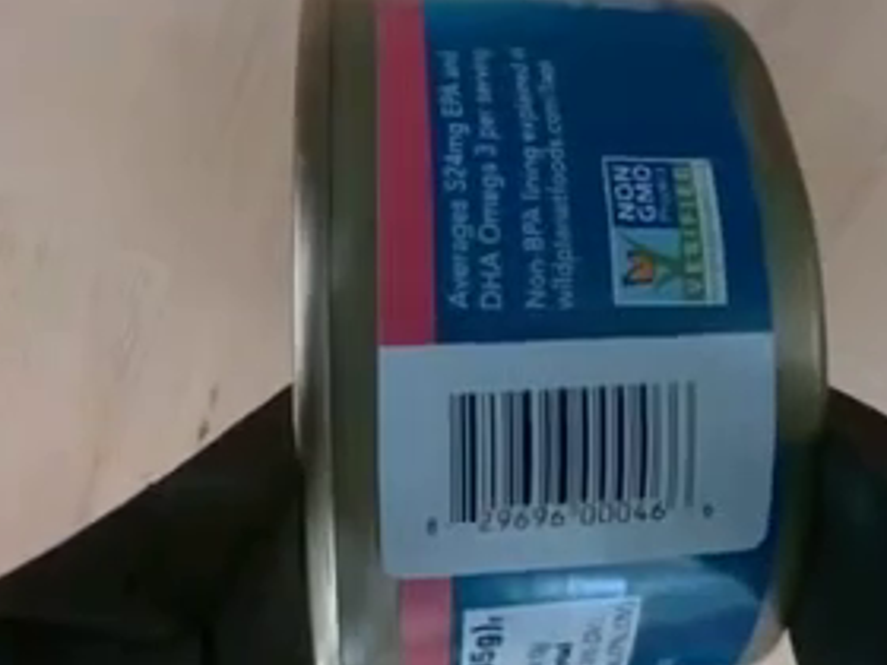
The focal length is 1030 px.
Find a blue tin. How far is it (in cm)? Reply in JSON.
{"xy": [555, 346], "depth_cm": 8.2}
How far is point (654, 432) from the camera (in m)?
0.083
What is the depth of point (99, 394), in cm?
17.8
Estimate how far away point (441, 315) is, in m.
0.081
